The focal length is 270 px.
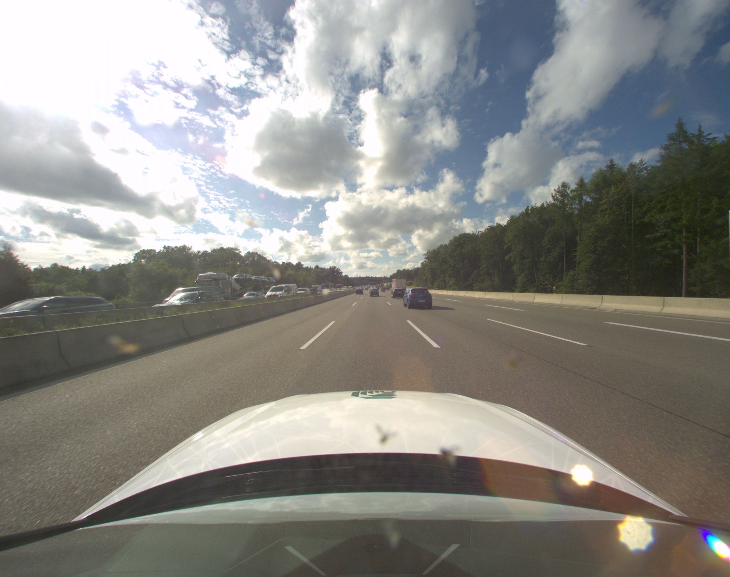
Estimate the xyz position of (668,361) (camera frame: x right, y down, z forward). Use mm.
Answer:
(5715, 1416, 5230)

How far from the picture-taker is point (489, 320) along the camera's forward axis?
40.0 feet

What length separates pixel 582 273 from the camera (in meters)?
52.4

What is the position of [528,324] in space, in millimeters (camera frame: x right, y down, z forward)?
(6135, 1446, 10596)

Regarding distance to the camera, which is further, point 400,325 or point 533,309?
point 533,309

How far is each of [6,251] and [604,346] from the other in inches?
1874

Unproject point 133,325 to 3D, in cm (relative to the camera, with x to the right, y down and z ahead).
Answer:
(-623, 101, 720)

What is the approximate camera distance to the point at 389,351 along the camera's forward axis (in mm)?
6570

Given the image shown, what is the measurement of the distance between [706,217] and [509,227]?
38.1 meters

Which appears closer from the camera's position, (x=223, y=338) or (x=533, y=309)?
(x=223, y=338)

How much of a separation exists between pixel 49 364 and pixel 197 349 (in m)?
2.57

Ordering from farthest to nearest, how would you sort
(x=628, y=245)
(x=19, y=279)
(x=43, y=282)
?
1. (x=628, y=245)
2. (x=43, y=282)
3. (x=19, y=279)

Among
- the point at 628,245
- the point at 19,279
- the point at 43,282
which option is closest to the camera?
the point at 19,279

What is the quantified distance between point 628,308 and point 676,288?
41.4m

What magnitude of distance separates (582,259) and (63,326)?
63.9 m

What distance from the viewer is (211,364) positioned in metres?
5.79

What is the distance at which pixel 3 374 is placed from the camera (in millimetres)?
4542

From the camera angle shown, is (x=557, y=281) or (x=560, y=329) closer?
(x=560, y=329)

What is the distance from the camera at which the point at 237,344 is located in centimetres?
773

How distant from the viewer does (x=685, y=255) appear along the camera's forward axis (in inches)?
1435

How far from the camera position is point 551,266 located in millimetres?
65355

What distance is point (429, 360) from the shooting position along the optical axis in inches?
222

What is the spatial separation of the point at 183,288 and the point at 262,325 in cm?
4756
